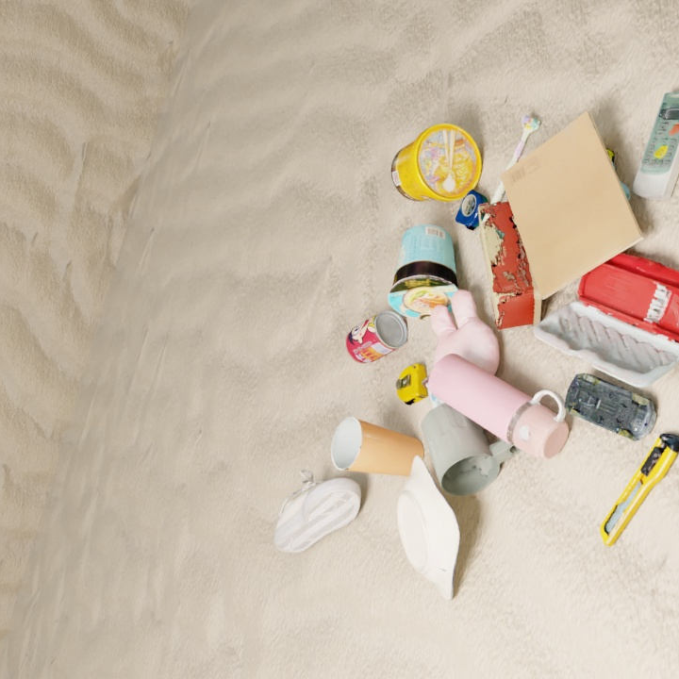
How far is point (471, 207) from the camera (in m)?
1.322
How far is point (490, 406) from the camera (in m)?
1.079
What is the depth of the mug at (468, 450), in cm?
117.1
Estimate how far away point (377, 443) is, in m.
1.240
